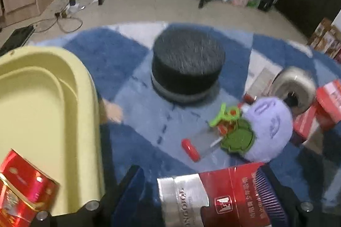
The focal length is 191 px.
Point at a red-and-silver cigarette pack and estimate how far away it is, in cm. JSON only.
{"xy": [216, 206], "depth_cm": 12.2}
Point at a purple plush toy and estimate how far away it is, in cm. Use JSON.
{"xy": [266, 129], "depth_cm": 15.5}
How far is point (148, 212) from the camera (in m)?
0.13
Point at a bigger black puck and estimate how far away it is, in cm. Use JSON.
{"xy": [187, 68], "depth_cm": 14.9}
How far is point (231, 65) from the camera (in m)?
0.23
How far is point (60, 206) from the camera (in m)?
0.11
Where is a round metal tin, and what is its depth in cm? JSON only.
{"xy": [293, 83], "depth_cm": 15.8}
